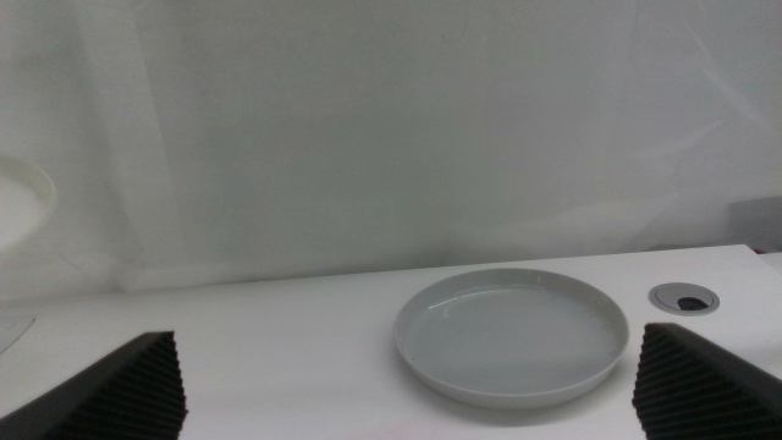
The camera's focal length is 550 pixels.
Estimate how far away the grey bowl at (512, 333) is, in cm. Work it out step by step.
True size ≈ 18.2 cm
Edge pixels: (395, 338), (628, 338)
Apparent size = 628 - 395 = 233 px
Depth = focal length · true size / apparent size = 550 · 18.2 / 233 = 43.0 cm
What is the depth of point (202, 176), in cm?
58.7
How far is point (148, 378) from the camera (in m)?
0.102
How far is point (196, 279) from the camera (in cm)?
63.7
